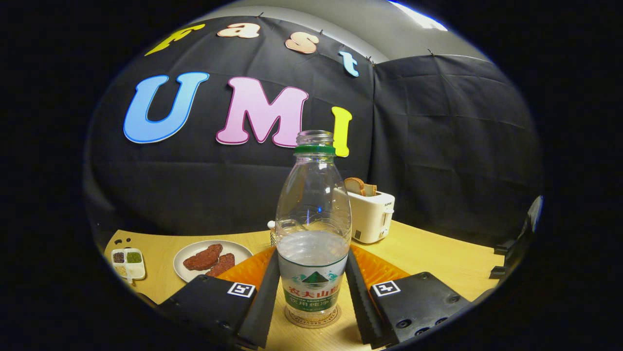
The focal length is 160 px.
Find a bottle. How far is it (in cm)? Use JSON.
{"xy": [314, 229], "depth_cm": 10.3}
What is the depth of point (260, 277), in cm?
8.5
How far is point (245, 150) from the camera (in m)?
0.49
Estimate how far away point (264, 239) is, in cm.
47.3
